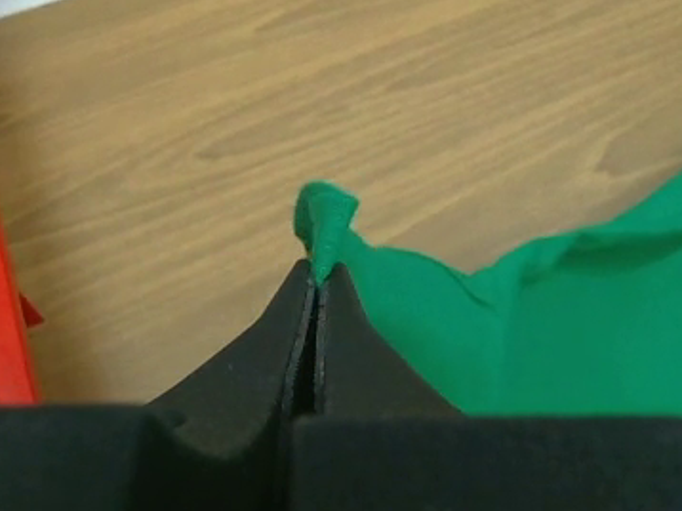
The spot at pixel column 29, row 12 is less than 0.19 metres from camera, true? No.
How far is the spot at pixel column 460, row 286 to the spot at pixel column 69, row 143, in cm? 22
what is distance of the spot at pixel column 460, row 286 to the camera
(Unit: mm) 363
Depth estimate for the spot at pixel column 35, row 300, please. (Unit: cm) 37
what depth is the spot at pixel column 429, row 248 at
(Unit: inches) 15
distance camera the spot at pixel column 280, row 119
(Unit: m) 0.41
